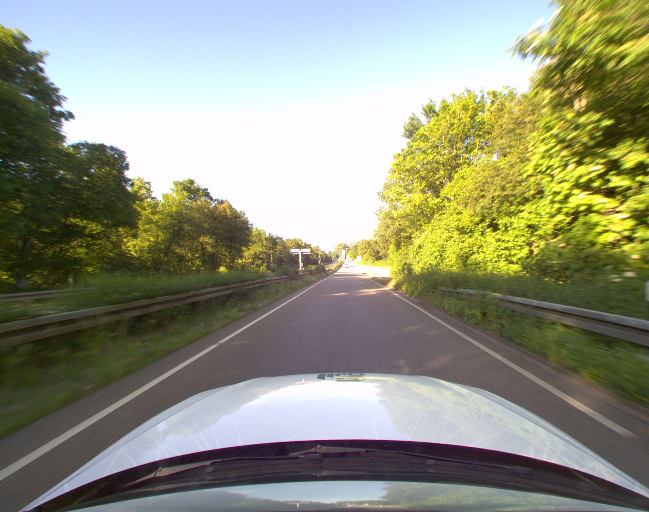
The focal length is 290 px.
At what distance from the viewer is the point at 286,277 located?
19.7m

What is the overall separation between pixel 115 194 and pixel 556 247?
2064 cm

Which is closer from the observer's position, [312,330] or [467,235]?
[312,330]

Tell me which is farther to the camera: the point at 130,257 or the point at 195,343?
the point at 130,257

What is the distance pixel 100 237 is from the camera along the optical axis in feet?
62.0

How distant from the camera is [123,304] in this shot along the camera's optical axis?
5.52 metres

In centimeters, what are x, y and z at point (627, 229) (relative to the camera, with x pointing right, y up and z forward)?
(642, 56, 590)

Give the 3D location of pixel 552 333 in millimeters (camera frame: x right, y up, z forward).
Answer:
(3847, -1290, 4726)

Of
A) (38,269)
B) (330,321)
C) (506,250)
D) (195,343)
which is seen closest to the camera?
(195,343)

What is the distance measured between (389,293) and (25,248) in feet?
66.4

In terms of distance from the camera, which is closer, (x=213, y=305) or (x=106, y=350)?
(x=106, y=350)

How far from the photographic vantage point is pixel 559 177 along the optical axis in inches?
259

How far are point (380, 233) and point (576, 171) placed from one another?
79.1ft

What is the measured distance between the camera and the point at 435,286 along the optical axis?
1131cm

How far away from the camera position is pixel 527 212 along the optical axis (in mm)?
9239

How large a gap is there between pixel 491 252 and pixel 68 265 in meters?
21.8

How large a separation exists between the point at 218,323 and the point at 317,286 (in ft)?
47.0

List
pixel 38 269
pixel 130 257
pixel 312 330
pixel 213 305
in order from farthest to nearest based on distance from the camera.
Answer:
pixel 130 257
pixel 38 269
pixel 213 305
pixel 312 330

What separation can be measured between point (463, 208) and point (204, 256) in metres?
28.7

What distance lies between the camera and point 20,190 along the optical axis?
11.4m

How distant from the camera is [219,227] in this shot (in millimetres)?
31671

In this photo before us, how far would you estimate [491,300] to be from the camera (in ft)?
22.0

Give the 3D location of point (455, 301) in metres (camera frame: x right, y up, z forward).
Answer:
(3.95, -1.36, 8.56)
